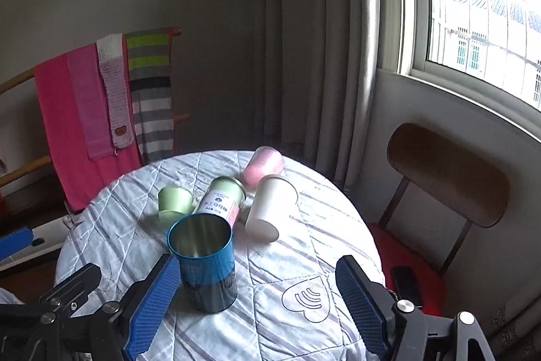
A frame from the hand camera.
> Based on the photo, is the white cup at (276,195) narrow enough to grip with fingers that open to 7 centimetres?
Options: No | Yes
Yes
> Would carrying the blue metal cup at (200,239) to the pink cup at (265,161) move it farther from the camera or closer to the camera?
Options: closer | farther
farther
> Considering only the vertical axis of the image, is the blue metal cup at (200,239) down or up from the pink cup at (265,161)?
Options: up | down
down
